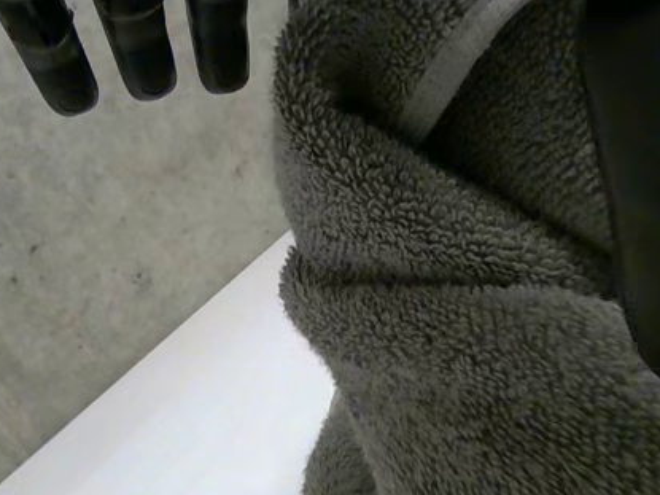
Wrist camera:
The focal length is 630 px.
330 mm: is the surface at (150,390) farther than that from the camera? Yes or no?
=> yes
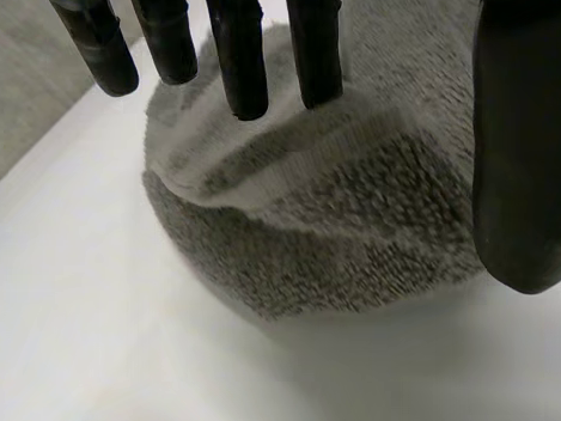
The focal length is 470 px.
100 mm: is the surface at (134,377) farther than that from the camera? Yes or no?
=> yes
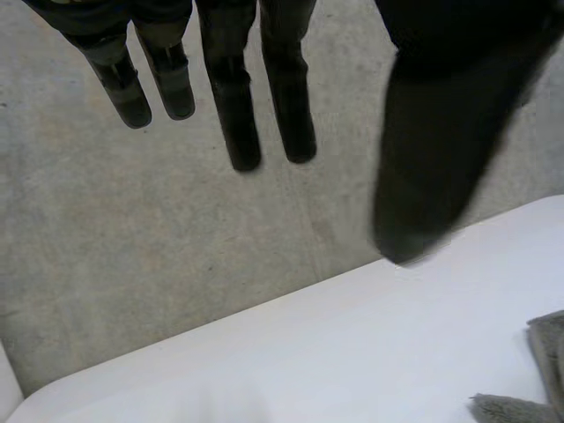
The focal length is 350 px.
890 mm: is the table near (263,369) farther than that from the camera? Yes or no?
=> no
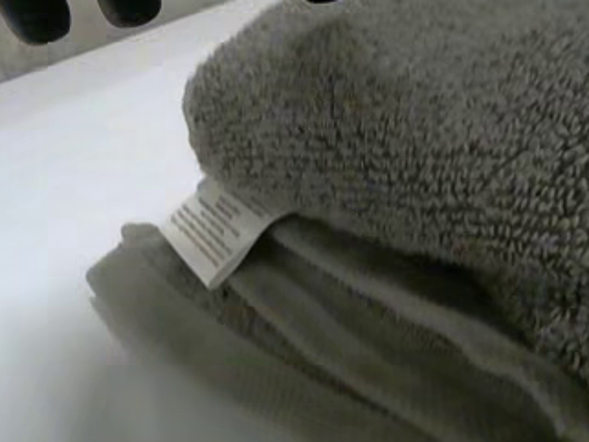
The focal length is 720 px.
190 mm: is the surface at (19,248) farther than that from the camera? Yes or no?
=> yes
